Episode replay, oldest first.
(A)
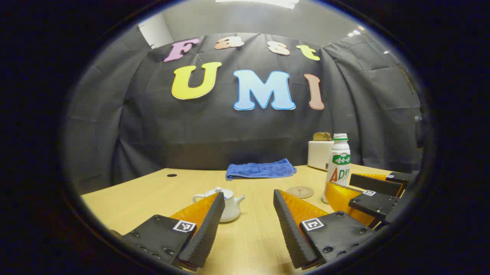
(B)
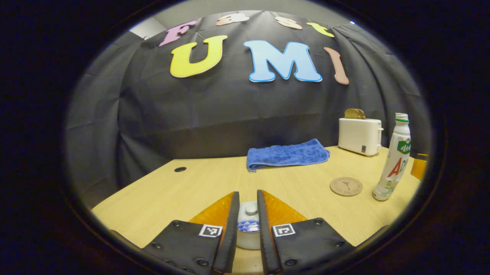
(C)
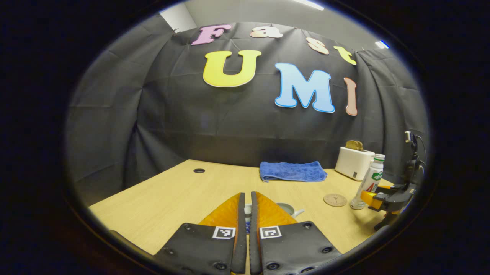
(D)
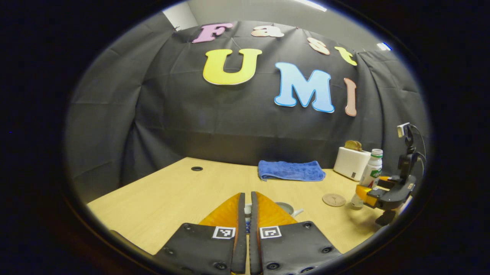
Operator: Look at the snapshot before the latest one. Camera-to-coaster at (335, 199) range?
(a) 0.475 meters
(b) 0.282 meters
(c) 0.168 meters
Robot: b
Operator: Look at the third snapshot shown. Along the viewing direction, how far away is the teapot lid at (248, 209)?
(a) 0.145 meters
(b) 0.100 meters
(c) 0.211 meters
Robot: b
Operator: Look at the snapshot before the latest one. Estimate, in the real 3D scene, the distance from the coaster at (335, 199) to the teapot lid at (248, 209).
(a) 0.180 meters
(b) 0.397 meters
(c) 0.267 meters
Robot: b
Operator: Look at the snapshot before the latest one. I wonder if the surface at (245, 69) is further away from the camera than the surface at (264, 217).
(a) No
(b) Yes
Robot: b
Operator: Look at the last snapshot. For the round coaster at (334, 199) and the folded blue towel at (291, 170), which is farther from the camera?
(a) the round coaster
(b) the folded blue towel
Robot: b
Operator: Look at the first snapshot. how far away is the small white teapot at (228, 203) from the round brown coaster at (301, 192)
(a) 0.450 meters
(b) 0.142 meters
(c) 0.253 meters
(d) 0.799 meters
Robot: c
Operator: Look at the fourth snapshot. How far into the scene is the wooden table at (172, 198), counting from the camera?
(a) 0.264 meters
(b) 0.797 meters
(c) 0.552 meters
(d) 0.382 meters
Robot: a
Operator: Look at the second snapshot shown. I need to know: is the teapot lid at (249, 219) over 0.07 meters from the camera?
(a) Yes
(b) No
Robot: a
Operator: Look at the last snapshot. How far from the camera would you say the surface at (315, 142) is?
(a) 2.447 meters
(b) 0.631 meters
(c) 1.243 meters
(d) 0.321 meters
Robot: b
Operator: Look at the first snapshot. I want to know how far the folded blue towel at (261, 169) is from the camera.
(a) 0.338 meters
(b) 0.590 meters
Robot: b
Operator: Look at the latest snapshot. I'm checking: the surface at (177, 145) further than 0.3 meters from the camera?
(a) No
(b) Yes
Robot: b
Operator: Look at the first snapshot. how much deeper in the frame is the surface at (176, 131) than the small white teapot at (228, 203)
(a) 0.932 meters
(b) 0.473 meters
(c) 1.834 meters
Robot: b
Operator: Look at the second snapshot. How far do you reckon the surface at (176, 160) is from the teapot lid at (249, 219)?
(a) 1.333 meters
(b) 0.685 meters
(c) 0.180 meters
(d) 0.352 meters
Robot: b
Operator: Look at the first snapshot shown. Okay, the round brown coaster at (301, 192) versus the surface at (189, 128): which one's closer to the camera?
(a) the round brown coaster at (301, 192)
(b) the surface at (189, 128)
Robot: a
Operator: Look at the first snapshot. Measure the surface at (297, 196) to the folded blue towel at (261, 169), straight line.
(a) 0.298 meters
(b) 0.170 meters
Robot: a
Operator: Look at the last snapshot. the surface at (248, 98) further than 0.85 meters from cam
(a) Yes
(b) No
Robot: b
